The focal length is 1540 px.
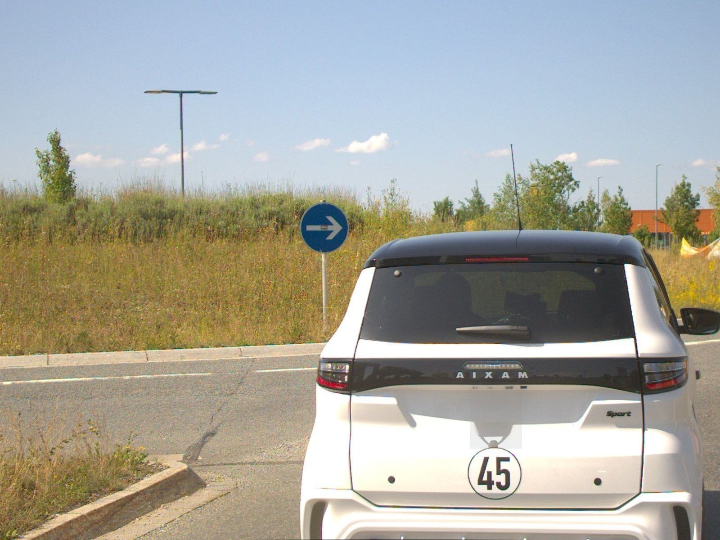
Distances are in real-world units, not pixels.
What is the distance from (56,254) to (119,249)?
0.84 meters

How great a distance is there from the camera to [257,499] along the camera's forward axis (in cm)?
833

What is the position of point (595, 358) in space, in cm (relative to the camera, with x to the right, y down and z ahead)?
(83, 31, 542)

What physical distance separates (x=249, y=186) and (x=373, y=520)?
20.4 m

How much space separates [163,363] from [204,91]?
39.5 metres

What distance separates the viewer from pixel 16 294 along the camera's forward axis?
19.5m

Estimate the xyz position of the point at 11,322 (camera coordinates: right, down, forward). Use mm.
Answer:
(-4097, 617, 18167)

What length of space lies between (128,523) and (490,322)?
2.83 metres

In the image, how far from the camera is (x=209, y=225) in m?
23.9

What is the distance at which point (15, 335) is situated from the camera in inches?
666

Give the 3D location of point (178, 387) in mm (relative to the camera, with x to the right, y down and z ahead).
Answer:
(-1616, 1035, 13732)

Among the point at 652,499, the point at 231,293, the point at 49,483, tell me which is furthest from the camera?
the point at 231,293

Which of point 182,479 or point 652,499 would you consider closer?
point 652,499

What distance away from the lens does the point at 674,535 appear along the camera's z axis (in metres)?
5.29

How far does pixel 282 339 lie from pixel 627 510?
1185 centimetres

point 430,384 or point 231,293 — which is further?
point 231,293

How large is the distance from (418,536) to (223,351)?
431 inches

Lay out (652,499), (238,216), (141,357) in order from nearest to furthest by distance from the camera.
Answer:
(652,499) < (141,357) < (238,216)

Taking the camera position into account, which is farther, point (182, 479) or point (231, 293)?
point (231, 293)

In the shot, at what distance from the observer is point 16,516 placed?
712cm

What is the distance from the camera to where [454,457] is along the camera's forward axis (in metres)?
5.44

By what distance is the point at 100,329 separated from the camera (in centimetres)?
1786

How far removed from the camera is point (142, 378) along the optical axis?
47.8 feet
